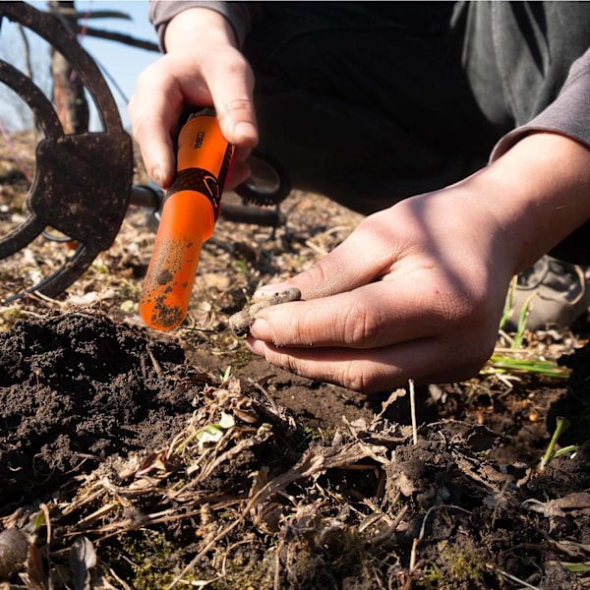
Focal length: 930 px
Whats the length of the twig at [413, 411]
Round it. 4 cm.
Would you mind estimating how wide the orange metal detector probe at [185, 220] is? Round it. 4 cm.
Nearer to camera: the twig at [413, 411], or the orange metal detector probe at [185, 220]? The twig.
